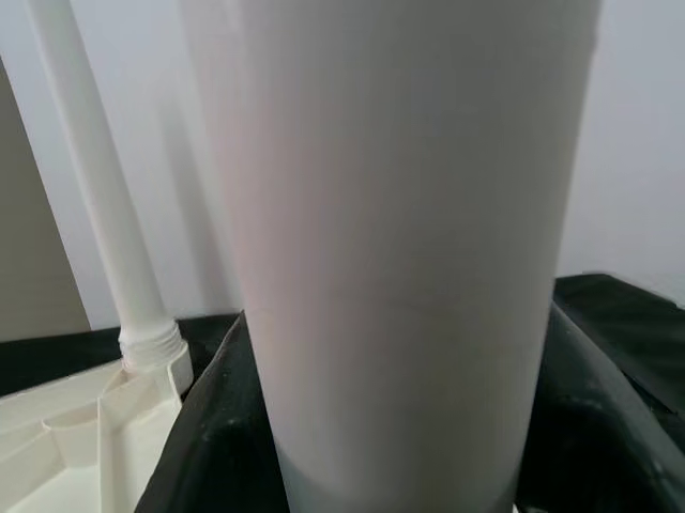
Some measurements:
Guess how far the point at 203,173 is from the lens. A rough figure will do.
18 in
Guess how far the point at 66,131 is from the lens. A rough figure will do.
12 in
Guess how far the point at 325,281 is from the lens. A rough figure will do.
2 in
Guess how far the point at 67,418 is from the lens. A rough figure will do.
13 in
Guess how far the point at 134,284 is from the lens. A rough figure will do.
13 in
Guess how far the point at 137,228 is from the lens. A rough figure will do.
13 in
